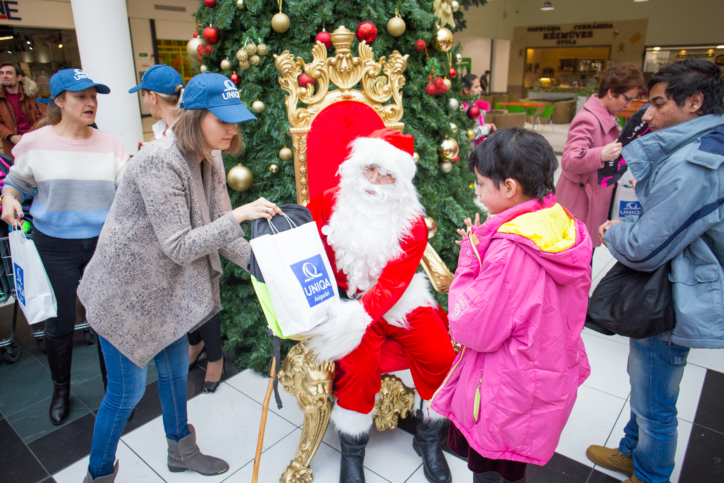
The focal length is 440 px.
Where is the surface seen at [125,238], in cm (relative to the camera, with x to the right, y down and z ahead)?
(-87, -1, 162)

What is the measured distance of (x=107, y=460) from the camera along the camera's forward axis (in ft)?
5.90

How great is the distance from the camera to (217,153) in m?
2.52

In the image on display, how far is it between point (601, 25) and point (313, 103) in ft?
61.0

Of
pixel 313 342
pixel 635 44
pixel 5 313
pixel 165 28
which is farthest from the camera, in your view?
pixel 635 44

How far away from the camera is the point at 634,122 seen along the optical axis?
2.64 meters

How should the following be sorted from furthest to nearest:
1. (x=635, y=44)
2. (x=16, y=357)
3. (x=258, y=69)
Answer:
1. (x=635, y=44)
2. (x=16, y=357)
3. (x=258, y=69)

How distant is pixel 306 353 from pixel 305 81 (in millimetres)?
1519

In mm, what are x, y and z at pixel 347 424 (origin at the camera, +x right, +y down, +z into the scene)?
(-64, 835, 2004)

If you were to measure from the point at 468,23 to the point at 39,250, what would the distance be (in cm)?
1627

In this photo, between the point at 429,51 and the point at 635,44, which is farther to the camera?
the point at 635,44

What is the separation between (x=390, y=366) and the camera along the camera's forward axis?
83.2 inches

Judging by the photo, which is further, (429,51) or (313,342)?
(429,51)

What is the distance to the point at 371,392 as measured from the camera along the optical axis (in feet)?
6.60

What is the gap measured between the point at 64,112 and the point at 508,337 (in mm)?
2352

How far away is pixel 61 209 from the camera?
2268 mm

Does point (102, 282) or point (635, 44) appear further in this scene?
point (635, 44)

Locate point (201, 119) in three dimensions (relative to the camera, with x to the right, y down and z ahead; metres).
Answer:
(-0.60, -0.45, 1.63)

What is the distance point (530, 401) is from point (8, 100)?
606cm

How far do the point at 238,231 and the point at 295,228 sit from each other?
22cm

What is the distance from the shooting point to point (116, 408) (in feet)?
5.80

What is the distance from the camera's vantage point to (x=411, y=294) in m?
2.11

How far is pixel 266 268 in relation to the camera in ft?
5.23
